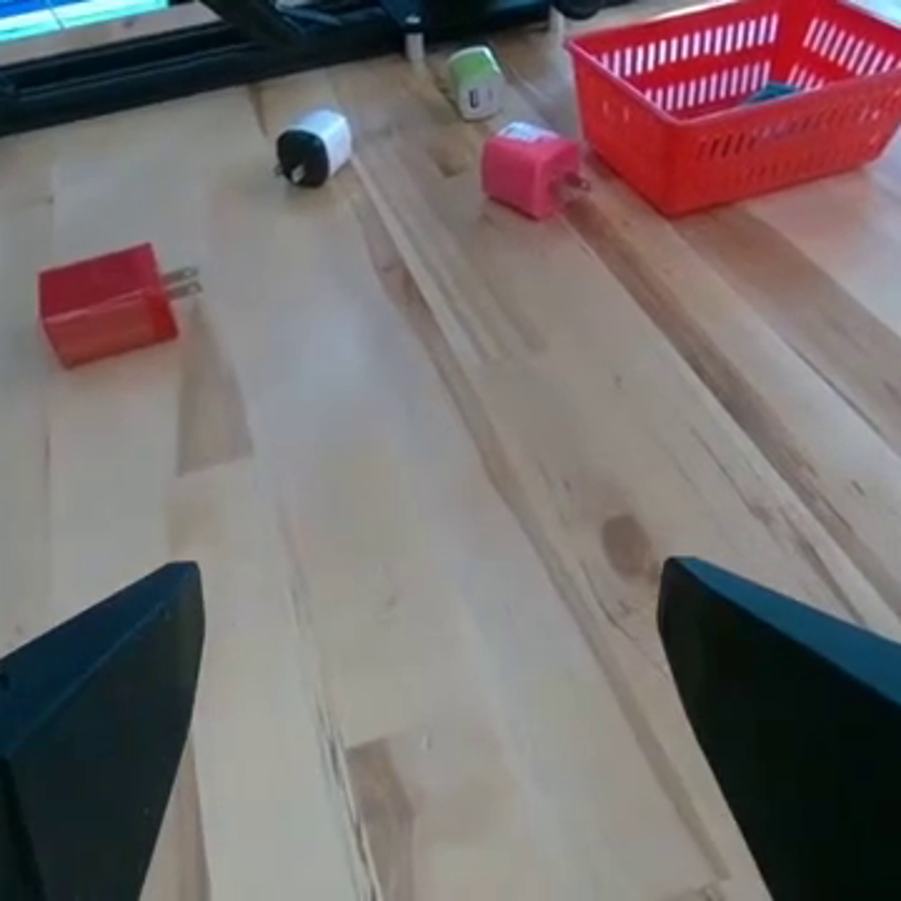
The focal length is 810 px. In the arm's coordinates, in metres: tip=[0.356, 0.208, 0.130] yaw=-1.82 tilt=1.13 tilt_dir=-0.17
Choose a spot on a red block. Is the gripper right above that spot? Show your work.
Red block: pixel (108, 304)
Where the gripper would land: (505, 889)
Offset right in the image ≈ -0.148 m
Offset up in the image ≈ 0.234 m
Image right, in the arm's axes = (cos(yaw), sin(yaw)) = (cos(-1.82), sin(-1.82)) = (-0.247, -0.969)
Image up, in the arm's axes = (-sin(yaw), cos(yaw)) = (0.969, -0.247)
Move = offset right × image right + offset up × image up = -0.148 × (-0.247, -0.969) + 0.234 × (0.969, -0.247) = (0.263, 0.086) m
New position = tip + move = (0.356, 0.208) + (0.263, 0.086) = (0.619, 0.294) m
Distance to move = √(0.263² + 0.086²) = 0.277 m
Lined up (within 0.02 m)? 0.277 ≥ 0.02, so no
